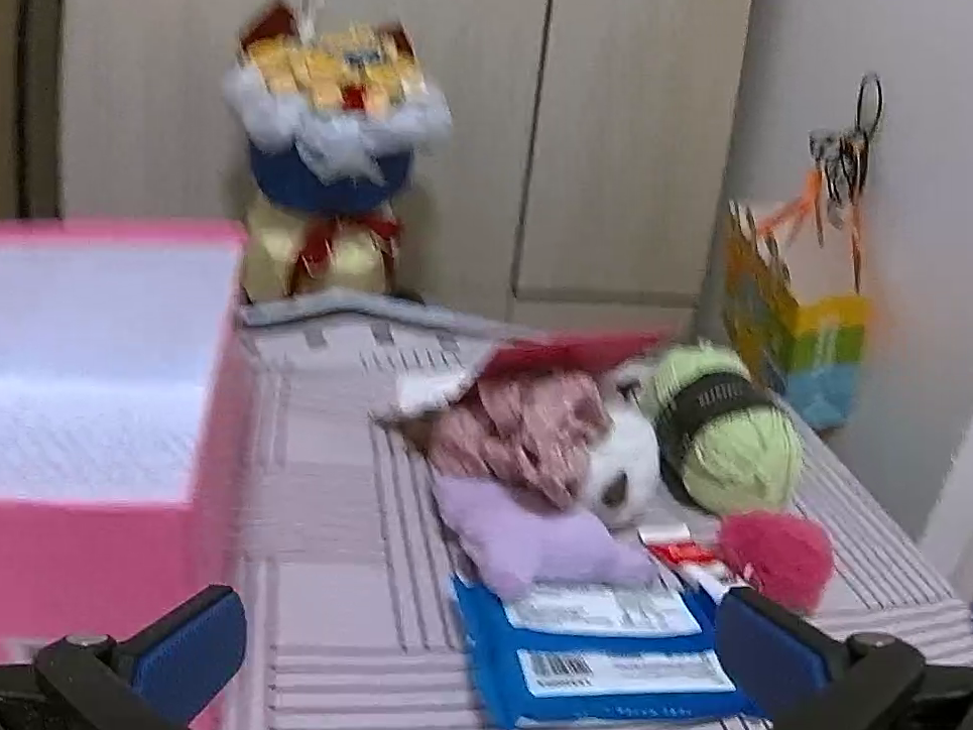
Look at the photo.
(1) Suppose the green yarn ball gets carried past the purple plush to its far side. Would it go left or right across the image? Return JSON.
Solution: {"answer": "left"}
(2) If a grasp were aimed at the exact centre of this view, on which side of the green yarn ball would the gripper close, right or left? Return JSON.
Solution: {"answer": "left"}
